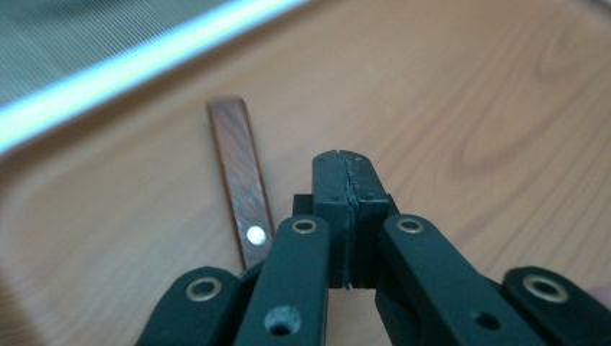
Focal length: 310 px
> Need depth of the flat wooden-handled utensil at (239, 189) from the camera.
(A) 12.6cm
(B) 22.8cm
A
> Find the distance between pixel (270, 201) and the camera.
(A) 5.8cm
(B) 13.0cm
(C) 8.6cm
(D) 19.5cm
B
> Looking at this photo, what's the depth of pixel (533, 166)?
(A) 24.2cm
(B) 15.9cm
B
